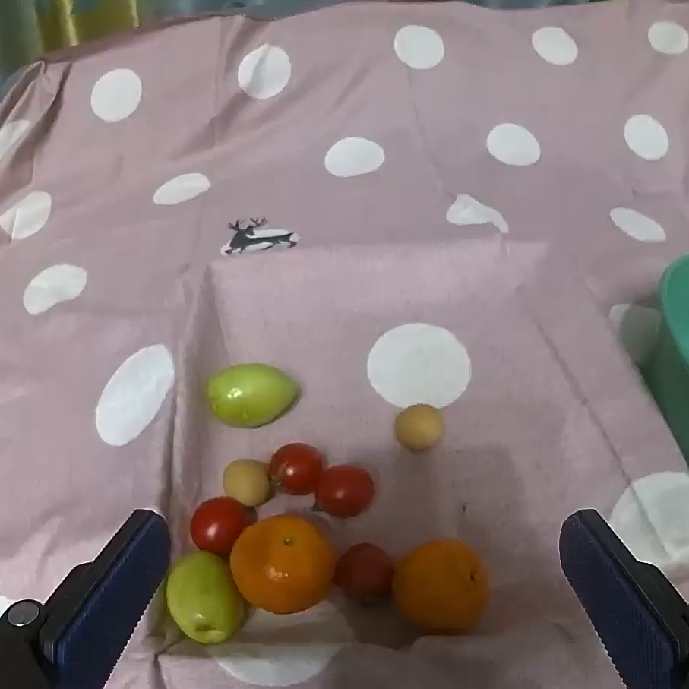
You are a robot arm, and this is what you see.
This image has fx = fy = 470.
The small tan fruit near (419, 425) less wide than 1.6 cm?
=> Nope
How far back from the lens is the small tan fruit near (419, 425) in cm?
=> From the lens, the small tan fruit near (419, 425) is about 25.1 cm away.
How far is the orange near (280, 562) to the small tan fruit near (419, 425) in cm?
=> The segment joining the orange near (280, 562) and the small tan fruit near (419, 425) has a length of 10.8 cm.
